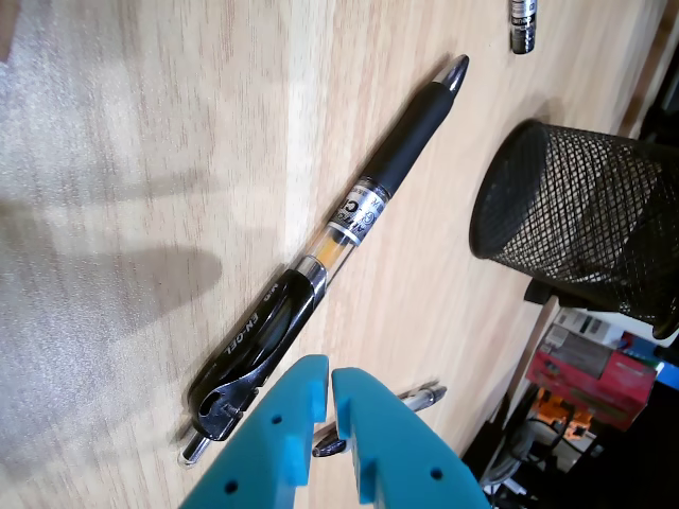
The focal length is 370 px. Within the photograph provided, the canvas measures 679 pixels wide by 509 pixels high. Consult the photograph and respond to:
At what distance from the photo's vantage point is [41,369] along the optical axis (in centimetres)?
11.0

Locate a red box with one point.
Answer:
(604, 376)

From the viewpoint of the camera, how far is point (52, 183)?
9.3cm

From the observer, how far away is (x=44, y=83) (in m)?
0.084

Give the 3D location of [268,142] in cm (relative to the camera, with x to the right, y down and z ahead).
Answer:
(-1.4, -4.7, 12.6)

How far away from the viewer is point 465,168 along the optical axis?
221 mm

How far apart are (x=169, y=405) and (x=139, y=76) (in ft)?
0.379

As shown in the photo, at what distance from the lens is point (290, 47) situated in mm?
117

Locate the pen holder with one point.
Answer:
[577,218]

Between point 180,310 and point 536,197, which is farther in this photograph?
point 536,197

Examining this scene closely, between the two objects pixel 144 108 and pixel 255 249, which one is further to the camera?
pixel 255 249

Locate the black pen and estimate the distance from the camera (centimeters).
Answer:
(340, 227), 15.5 centimeters

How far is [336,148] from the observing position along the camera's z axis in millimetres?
147

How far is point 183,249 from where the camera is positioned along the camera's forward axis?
12.3 cm

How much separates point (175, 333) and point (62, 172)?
0.064 m

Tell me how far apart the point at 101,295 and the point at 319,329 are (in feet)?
0.343

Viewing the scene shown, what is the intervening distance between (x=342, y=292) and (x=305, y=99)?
9.3 cm

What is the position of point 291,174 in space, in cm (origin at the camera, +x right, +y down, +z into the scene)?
(-0.7, -3.9, 13.8)

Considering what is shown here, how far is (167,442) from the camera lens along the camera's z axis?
15.5cm

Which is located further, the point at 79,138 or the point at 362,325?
the point at 362,325
